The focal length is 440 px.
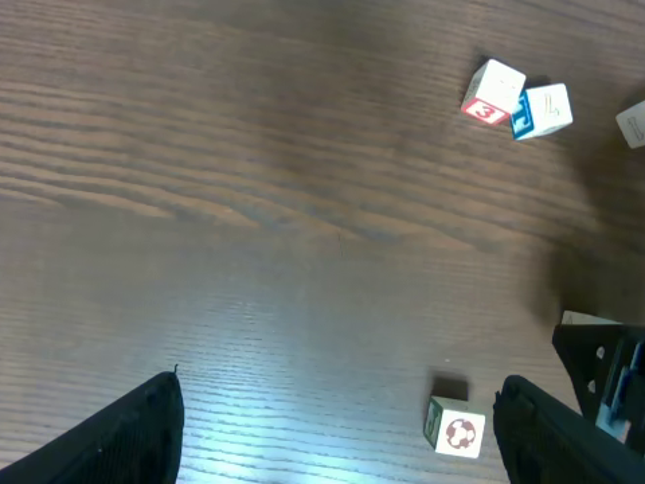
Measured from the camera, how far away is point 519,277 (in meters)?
0.325

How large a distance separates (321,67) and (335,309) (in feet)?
0.580

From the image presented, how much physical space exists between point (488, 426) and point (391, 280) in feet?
0.436

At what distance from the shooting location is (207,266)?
309 mm

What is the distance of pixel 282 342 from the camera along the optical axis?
0.311 metres

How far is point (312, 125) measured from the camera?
12.53 inches

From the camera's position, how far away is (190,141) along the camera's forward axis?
312 millimetres

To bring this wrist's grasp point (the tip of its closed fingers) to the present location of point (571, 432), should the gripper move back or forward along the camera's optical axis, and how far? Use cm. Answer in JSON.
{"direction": "back", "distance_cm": 2.8}

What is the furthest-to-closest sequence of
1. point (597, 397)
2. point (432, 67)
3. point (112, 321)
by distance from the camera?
point (432, 67) → point (112, 321) → point (597, 397)

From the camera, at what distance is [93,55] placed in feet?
1.015

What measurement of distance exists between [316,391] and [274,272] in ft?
0.297

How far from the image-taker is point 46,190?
304 millimetres

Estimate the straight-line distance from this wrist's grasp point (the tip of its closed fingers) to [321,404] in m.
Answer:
0.231

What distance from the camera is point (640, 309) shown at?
0.331 meters

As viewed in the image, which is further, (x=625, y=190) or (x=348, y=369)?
(x=625, y=190)

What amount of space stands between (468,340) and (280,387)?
5.59 inches

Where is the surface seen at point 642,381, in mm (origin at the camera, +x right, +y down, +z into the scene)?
(168, 73, 219)

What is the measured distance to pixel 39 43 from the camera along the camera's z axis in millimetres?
307

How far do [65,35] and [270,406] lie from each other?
11.66 inches

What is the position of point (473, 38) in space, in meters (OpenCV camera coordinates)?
(0.116, -0.157, 0.329)

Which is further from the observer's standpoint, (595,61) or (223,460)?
(595,61)

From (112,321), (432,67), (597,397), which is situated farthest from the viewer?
(432,67)

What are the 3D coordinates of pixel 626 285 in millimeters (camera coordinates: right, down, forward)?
(240, 34, 331)

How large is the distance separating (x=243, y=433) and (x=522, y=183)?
10.84 inches

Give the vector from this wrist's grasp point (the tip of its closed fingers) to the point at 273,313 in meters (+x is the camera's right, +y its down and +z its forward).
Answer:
(-0.038, 0.017, 0.216)

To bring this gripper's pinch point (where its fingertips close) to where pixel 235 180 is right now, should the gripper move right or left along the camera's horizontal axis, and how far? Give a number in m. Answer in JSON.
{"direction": "left", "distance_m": 0.064}

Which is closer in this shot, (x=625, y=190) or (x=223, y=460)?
(x=223, y=460)
